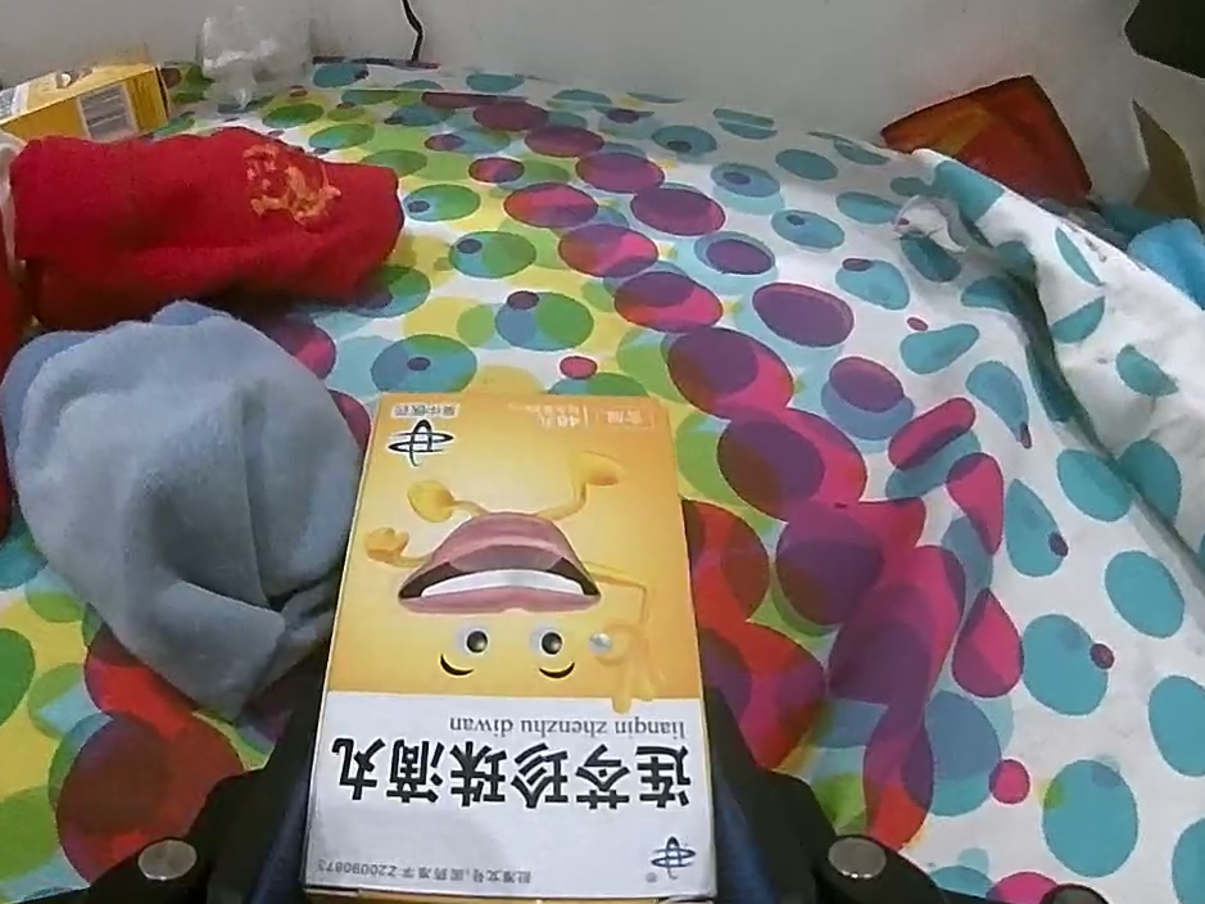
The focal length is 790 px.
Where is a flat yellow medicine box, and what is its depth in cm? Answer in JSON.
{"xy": [515, 663], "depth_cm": 10.3}
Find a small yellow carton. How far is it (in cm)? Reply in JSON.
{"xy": [85, 104], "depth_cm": 25.6}
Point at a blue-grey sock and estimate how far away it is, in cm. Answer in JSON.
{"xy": [181, 509], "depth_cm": 10.8}
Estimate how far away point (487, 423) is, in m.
0.13
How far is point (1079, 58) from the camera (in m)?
0.21
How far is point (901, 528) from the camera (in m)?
0.14
